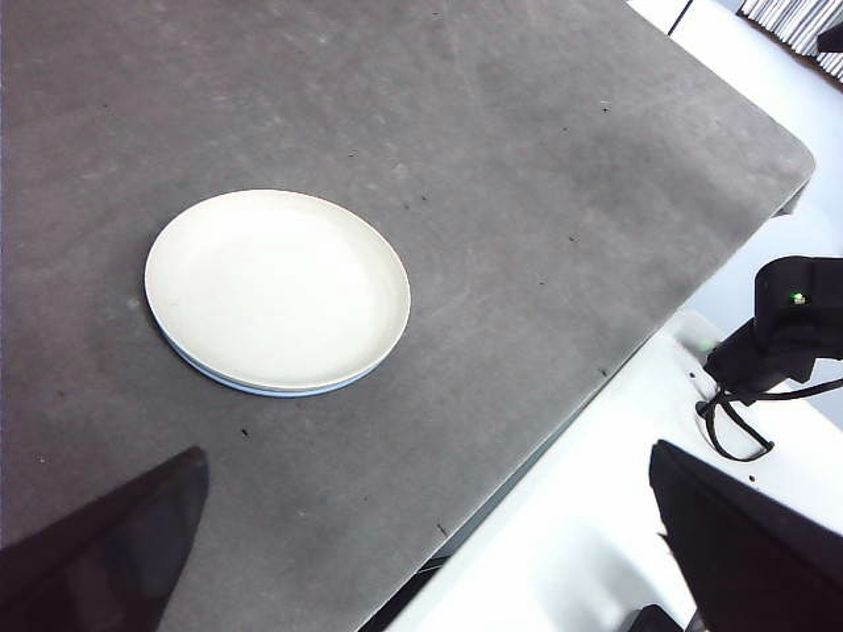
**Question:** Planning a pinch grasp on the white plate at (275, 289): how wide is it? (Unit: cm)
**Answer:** About 20.9 centimetres

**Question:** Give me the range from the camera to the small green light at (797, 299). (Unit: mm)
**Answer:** About 489 millimetres

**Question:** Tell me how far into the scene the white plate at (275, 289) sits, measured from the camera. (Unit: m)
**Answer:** About 0.500 metres

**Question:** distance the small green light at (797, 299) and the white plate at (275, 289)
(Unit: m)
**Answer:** About 0.428 metres

